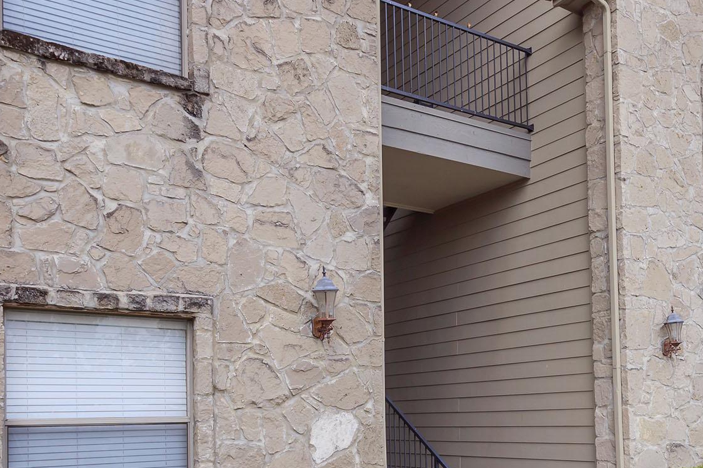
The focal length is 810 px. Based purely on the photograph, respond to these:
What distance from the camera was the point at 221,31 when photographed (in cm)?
608

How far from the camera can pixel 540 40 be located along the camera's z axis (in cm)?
963

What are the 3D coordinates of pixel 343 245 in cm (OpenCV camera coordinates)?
(-6, 10, 638)

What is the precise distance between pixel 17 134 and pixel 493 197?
20.1 feet

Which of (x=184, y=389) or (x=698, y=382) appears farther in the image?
(x=698, y=382)

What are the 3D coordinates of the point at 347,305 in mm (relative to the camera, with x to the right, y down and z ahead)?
(-30, 565, 6306)

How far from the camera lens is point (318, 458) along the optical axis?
5.96 metres

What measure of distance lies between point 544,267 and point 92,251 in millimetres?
5438

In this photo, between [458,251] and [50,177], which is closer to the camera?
[50,177]

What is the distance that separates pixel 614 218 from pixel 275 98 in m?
4.00

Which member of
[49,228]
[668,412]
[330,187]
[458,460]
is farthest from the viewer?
[458,460]

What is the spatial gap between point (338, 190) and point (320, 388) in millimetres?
1554

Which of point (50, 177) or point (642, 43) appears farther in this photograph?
point (642, 43)

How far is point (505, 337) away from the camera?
9.57 m

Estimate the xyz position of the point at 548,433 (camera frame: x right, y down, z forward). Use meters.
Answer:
(2.18, 2.22, 8.86)

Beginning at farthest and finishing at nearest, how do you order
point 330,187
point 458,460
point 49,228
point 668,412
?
point 458,460 > point 668,412 > point 330,187 > point 49,228

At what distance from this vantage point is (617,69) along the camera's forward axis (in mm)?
8646

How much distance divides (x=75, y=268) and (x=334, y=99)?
8.08 feet

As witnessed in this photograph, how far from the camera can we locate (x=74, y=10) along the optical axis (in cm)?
565

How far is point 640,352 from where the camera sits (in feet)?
27.0

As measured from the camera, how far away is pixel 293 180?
6.21 meters

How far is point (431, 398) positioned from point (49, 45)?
694 centimetres

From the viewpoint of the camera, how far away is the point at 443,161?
8667 mm
